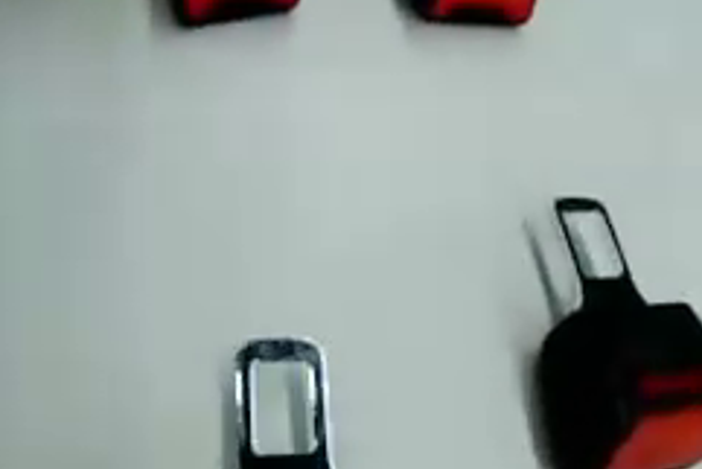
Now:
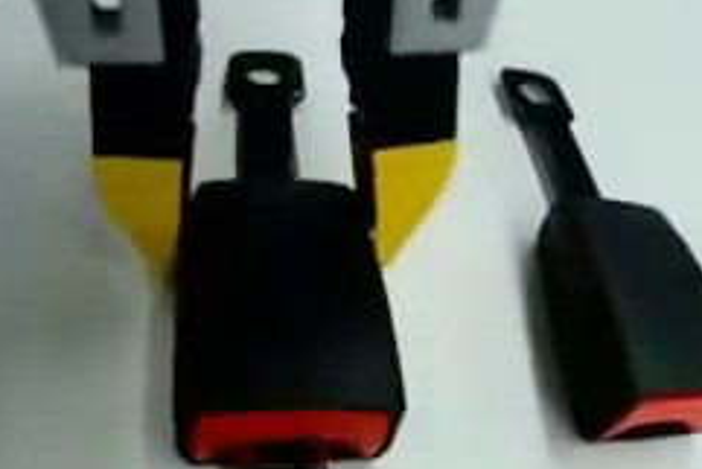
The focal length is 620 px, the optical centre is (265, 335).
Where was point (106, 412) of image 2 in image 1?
[110, 30]
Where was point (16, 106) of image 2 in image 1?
out of view
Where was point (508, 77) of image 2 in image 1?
out of view
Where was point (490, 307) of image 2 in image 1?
out of view
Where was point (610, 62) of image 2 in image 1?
out of view
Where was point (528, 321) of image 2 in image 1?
out of view
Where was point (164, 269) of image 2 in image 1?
out of view
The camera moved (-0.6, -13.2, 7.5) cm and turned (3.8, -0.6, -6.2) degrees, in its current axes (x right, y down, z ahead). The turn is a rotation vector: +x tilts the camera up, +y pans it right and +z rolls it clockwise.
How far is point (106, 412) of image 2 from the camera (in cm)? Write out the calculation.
Match in image 1: (110, 30)
Lens distortion: too large to triangulate
Estimated depth ≈ 15.3 cm
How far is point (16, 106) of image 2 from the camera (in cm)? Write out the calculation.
Match in image 1: out of view, so can't triangulate
Estimated depth ≈ 20.7 cm
